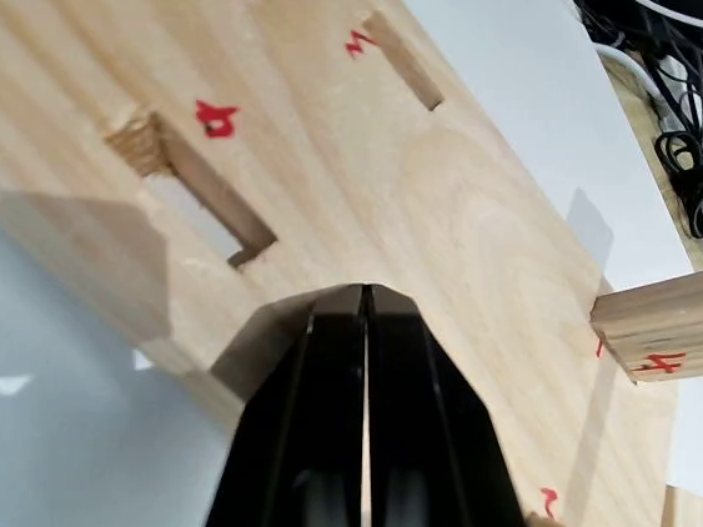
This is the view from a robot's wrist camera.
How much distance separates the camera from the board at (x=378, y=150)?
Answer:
about 12.4 cm
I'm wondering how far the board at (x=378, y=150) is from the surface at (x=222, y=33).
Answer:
about 5.4 cm
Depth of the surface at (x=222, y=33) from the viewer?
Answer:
about 10.6 cm
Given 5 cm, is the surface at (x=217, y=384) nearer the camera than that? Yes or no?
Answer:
no
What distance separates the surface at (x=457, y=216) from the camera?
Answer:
about 13.4 cm
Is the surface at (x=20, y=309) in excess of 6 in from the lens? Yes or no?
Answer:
no
